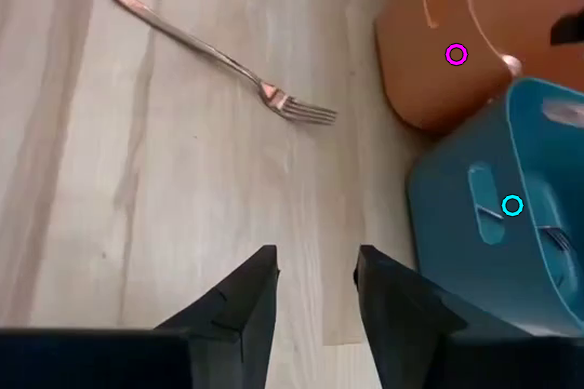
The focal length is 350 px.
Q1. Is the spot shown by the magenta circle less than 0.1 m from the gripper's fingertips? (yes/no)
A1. No.

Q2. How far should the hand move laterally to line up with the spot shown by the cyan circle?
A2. Right by 0.135 m.

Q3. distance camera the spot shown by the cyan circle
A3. 0.223 m.

